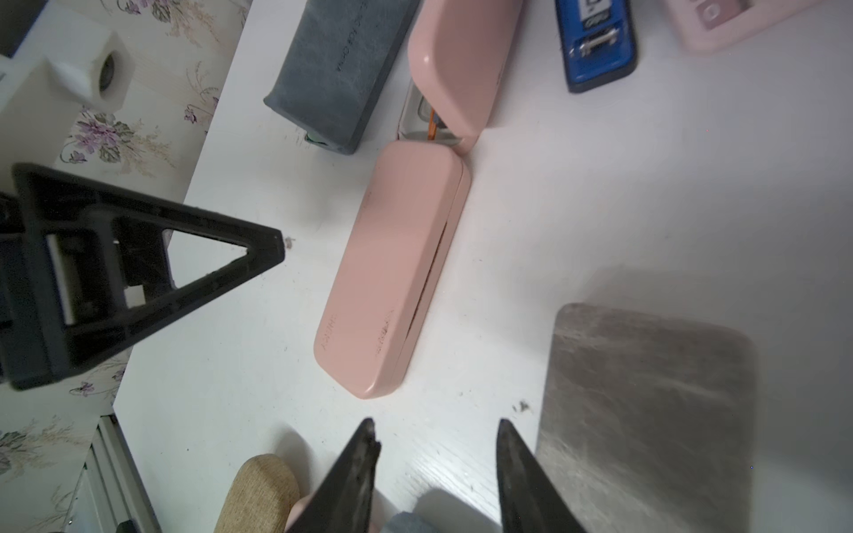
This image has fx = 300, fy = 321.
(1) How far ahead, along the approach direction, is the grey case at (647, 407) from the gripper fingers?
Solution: 1.5 centimeters.
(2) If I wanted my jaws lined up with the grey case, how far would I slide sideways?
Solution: Right: 8.1 centimeters.
